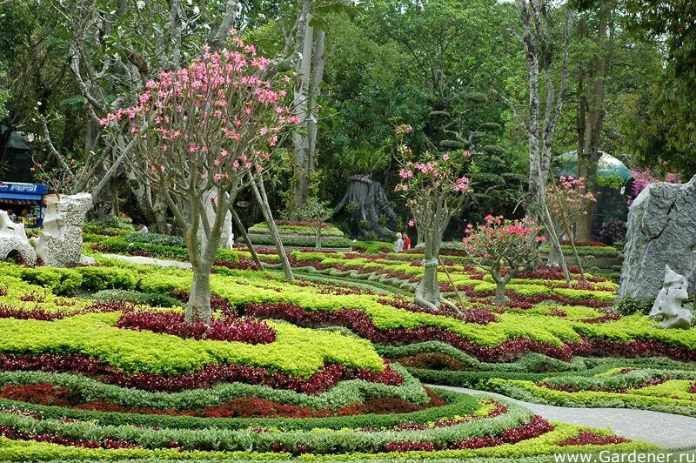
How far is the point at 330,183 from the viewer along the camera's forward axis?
4525 centimetres

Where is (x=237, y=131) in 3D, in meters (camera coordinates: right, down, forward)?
(-1.45, -1.31, 10.47)

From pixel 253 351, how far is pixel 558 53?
26.2 m

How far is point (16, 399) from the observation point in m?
7.56

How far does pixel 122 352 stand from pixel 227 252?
12.3m

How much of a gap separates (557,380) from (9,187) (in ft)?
92.9

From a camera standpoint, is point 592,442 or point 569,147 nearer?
point 592,442

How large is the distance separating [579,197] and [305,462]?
29.9 m

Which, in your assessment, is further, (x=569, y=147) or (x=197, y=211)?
(x=569, y=147)

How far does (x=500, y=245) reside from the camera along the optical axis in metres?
18.0

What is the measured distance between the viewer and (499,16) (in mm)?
46625

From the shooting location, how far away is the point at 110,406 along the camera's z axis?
25.6 ft

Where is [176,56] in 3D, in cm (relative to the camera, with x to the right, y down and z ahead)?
(-346, -353, 1603)

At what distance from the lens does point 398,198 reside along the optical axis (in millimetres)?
46938

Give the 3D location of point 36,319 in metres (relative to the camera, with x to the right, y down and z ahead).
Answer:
(-3.88, 1.10, 9.91)

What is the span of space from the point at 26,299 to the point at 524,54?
27.0 m

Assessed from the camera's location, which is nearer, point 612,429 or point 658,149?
point 612,429

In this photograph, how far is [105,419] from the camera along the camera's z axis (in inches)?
290

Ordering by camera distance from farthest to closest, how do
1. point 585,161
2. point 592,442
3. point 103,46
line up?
point 585,161, point 103,46, point 592,442

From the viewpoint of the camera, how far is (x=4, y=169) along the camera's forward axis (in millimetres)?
42656

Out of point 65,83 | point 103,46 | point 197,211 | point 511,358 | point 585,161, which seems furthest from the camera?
point 65,83

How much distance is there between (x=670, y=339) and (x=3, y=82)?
32966mm

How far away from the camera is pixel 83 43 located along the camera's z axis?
59.3 feet
